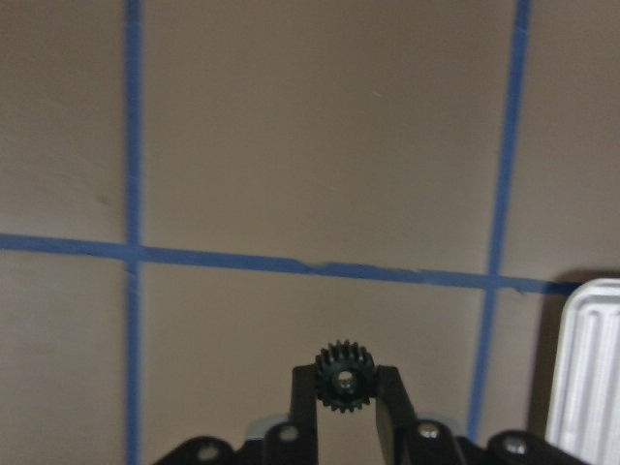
### What's the actual width across the small black toothed bearing gear near (345, 369)?
[A] 1 centimeter [B] 2 centimeters
B

### Tell me the distance from the viewpoint to the ribbed metal tray near (586, 373).
[A] 60 centimeters [B] 33 centimeters [C] 18 centimeters
B

